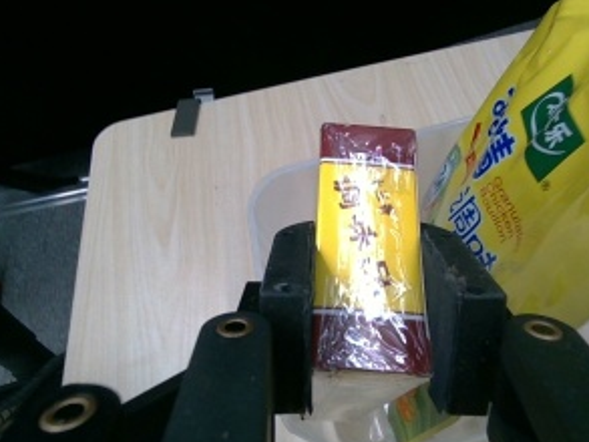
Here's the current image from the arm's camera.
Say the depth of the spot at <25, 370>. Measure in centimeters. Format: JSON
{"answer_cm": 51.7}
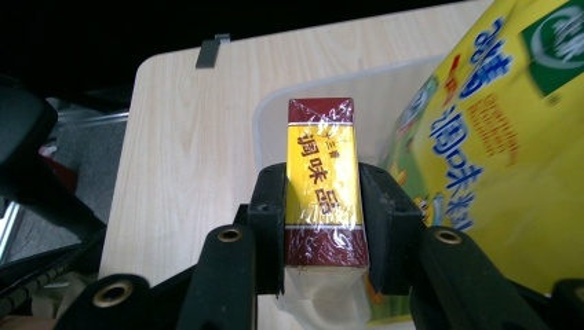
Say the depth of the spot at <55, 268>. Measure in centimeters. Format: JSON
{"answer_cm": 24.1}
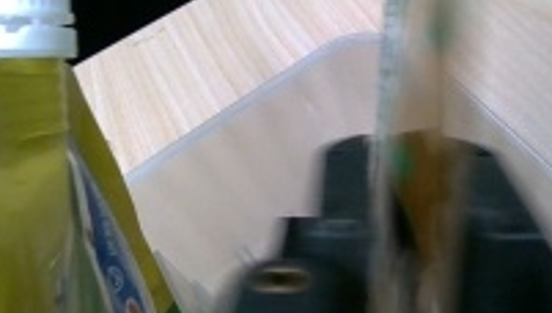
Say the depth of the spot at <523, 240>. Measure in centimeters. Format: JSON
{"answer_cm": 7.4}
